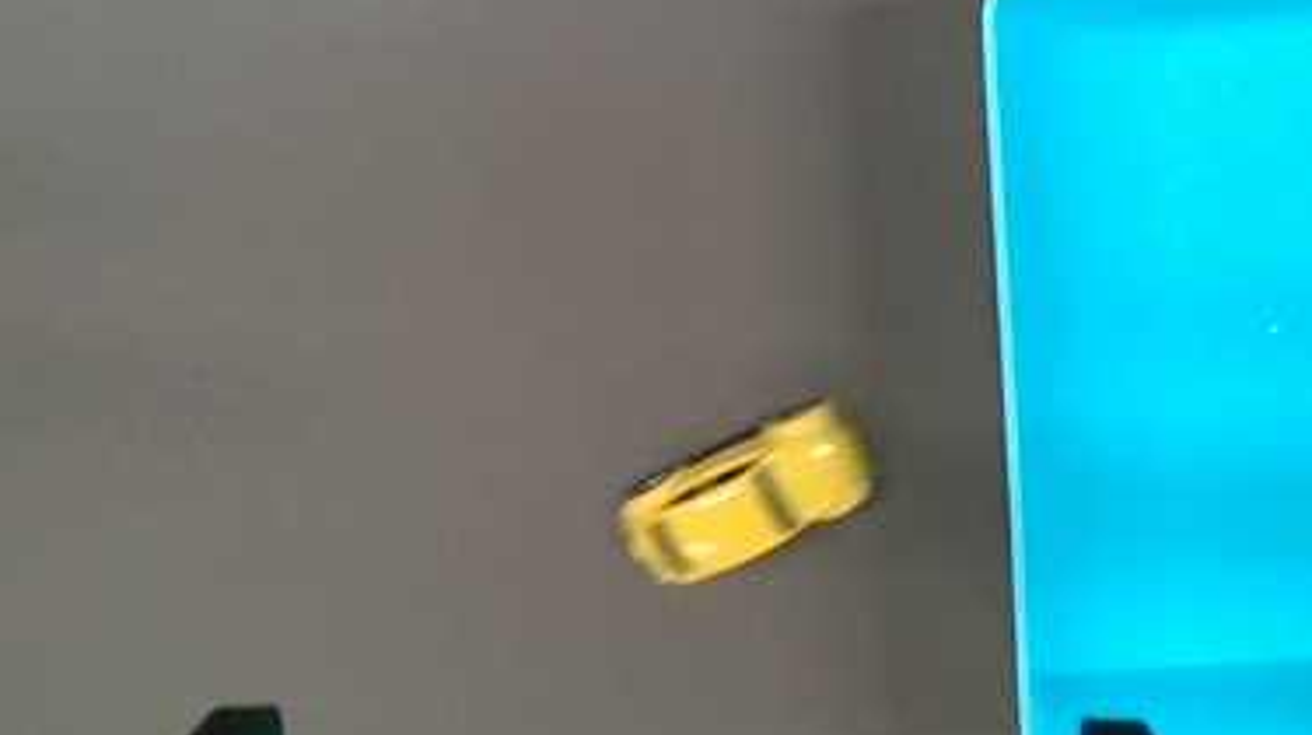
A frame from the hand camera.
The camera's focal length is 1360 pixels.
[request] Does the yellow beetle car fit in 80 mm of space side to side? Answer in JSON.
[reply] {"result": true}
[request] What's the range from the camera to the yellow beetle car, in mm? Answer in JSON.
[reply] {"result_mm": 562}
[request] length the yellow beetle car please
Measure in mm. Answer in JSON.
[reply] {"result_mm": 110}
